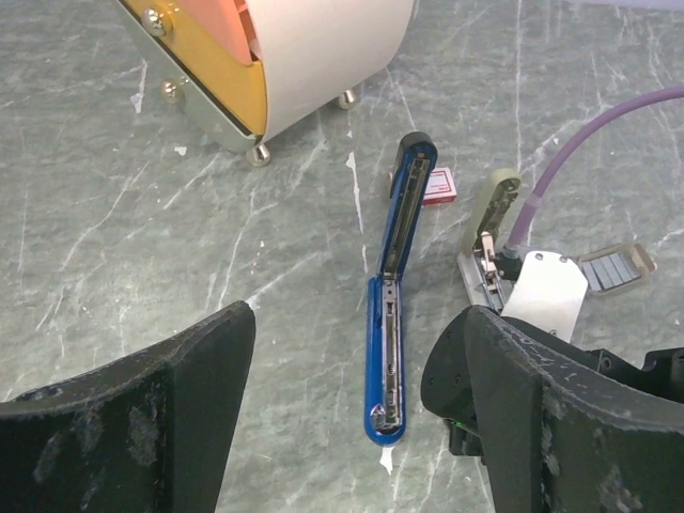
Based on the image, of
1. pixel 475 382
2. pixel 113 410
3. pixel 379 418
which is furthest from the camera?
pixel 379 418

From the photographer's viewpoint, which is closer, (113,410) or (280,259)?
(113,410)

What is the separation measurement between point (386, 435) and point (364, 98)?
37.3 cm

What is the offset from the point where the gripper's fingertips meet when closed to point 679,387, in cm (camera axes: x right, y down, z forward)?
(14.0, 3.8, 3.7)

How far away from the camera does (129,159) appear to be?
48.3 cm

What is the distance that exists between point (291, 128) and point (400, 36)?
157mm

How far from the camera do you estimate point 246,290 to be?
443mm

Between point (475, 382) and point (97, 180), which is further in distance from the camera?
point (97, 180)

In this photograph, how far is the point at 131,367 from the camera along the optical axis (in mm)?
94

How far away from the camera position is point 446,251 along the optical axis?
0.481 m

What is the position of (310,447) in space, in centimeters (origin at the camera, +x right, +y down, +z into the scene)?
(-2.6, 16.3, 39.6)

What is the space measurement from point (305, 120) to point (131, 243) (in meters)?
0.224

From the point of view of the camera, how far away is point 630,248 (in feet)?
1.657

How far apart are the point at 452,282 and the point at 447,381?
253 mm

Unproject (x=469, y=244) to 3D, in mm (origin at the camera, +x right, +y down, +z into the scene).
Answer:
(126, -12, 445)

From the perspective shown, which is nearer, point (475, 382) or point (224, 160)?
point (475, 382)

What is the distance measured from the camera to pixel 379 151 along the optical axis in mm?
520

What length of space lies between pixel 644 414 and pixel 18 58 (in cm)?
64.0

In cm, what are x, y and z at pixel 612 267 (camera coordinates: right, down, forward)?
(30.1, 1.2, 48.9)

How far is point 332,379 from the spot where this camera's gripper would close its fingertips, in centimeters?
28.6

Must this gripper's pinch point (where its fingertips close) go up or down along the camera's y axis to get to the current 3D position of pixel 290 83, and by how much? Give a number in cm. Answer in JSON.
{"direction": "up", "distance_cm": 15.2}

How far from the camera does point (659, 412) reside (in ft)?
0.211

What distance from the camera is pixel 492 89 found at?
1.892 feet

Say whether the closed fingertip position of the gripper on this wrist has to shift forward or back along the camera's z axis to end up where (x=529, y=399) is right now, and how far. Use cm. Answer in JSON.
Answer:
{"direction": "back", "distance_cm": 6.4}

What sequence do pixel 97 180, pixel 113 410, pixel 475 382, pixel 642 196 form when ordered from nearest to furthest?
pixel 113 410
pixel 475 382
pixel 97 180
pixel 642 196

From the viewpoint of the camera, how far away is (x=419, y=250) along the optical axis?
18.82 inches

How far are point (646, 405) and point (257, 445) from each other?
0.370 meters
